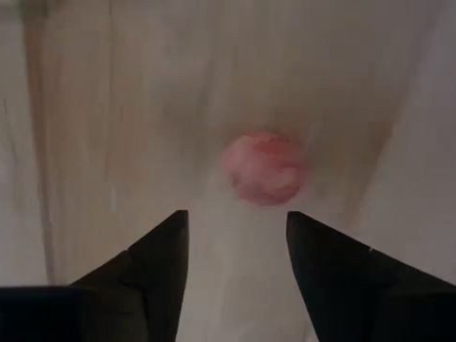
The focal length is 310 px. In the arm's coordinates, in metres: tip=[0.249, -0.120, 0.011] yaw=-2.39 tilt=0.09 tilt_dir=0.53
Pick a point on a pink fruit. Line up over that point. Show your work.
Pink fruit: pixel (263, 166)
Where the gripper would land: (239, 198)
Offset right in the image ≈ 0.009 m
Offset up in the image ≈ 0.019 m
Image right, in the arm's axes = (cos(yaw), sin(yaw)) = (cos(-2.39), sin(-2.39)) = (-0.731, -0.683)
Image up, in the arm's axes = (-sin(yaw), cos(yaw)) = (0.683, -0.731)
Move = offset right * image right + offset up * image up = 0.009 * (-0.731, -0.683) + 0.019 * (0.683, -0.731) = (0.006, -0.020) m
Goal = tip + move = (0.249, -0.120) + (0.006, -0.020) = (0.255, -0.140) m
Distance to move = sqrt(0.006^2 + (-0.020)^2) = 0.021 m
Already lined up (within 0.02 m)? 0.021 >= 0.02, so no
